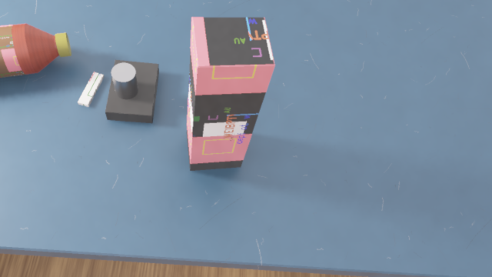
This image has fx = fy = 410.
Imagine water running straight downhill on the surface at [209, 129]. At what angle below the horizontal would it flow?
Around 90 deg
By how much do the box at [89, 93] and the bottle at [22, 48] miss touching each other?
Around 3 centimeters
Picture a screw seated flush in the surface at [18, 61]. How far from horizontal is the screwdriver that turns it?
Around 22 deg
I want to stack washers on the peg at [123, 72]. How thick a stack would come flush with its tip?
Around 4 centimeters
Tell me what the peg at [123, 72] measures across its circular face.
Around 3 centimeters
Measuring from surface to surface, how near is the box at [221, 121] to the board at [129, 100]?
Around 5 centimeters
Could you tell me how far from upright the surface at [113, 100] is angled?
Around 90 deg
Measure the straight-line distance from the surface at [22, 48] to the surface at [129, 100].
Around 14 centimeters
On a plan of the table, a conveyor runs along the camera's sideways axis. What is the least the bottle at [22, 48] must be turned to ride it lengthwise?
Around 16 deg
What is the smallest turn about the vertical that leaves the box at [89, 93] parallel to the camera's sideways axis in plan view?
Around 77 deg
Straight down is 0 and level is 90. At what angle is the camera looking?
Around 29 deg
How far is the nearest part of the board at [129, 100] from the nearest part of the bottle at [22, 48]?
Around 6 centimeters
